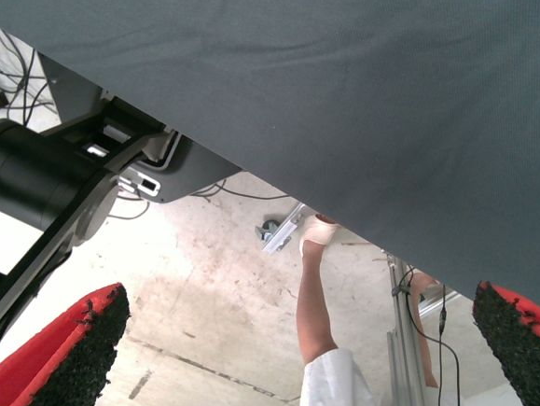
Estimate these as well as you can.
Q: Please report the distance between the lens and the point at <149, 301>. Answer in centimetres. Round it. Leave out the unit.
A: 204
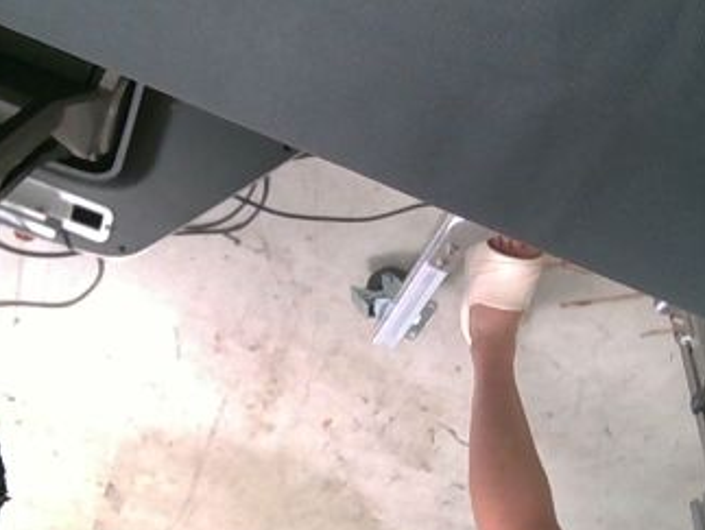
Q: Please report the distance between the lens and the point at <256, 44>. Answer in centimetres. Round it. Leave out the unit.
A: 22
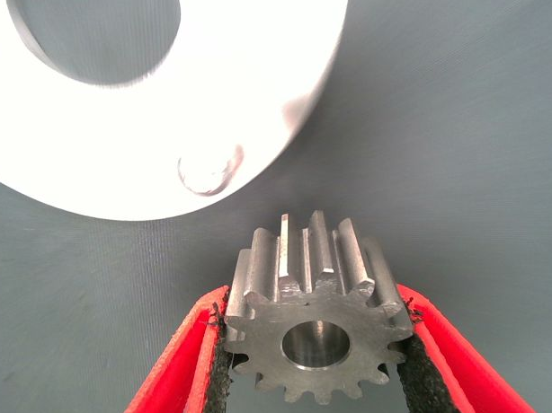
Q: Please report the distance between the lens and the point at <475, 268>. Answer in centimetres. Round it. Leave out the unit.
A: 14
